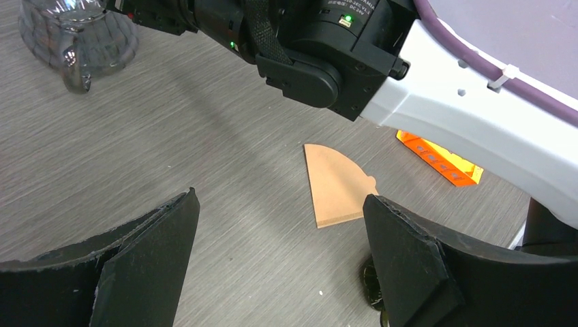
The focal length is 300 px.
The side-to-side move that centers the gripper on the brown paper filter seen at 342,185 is 82 mm to the right.
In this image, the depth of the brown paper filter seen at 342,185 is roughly 433 mm.
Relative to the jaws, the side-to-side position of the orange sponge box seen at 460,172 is 282 mm to the right.
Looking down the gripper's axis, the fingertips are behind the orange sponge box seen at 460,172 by 213 mm.
